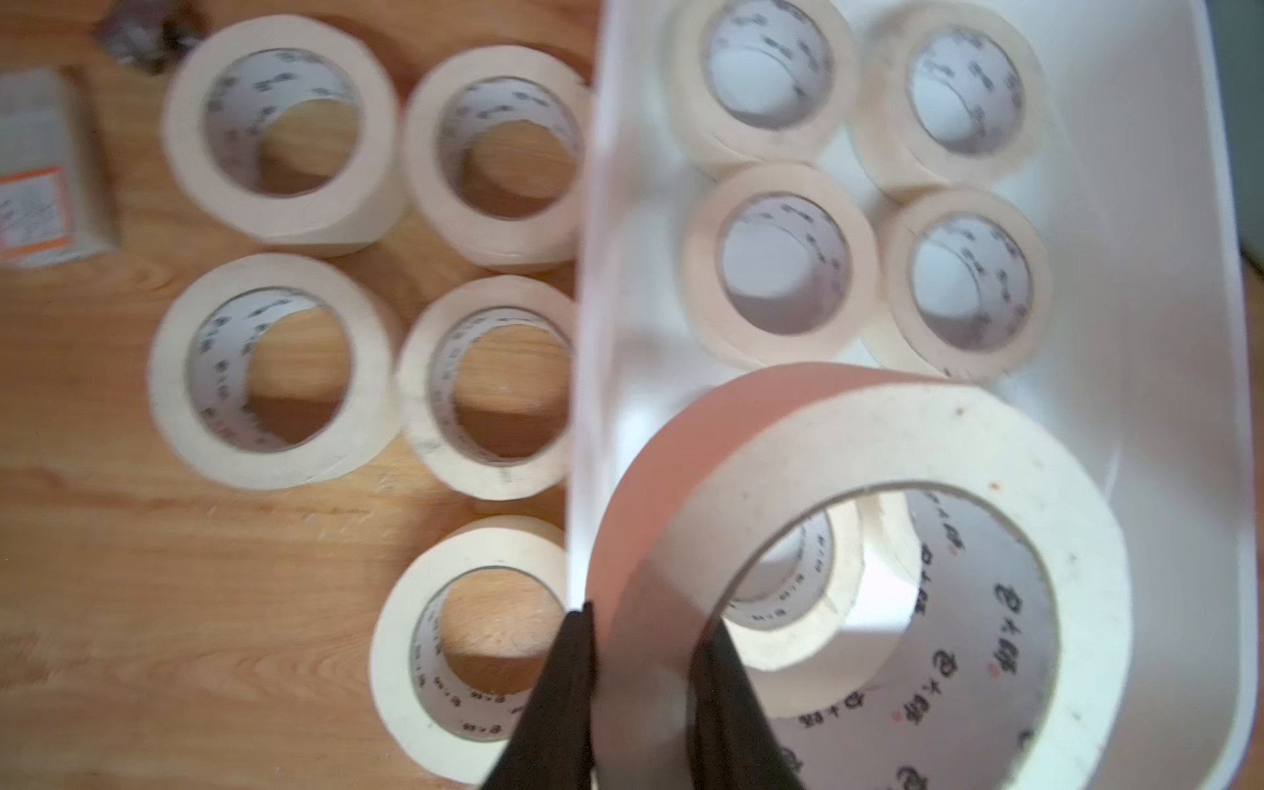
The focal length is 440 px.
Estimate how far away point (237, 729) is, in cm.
24.0
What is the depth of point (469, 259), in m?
0.267
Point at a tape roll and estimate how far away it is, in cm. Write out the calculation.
Location: (212, 327)
Endpoints: (272, 489), (277, 254)
Span in pixels = √((277 - 272)² + (489 - 254)²) = 235 px
Actual span ≈ 11.3 cm
Distance from the camera = focal length · actual span / span in pixels = 440 · 11.3 / 235 = 21.2 cm
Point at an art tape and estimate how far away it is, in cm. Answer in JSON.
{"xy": [998, 686], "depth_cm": 10.2}
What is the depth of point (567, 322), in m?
0.243
